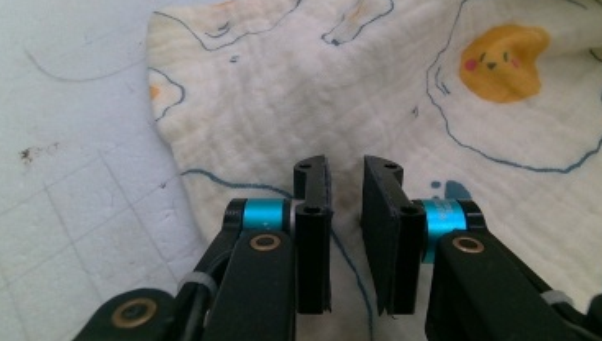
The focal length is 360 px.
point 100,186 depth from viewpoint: 12 centimetres.
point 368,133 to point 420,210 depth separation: 3 centimetres.
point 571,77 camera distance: 12 centimetres.
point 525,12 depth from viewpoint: 12 centimetres.
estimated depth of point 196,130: 12 centimetres.
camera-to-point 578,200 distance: 11 centimetres.
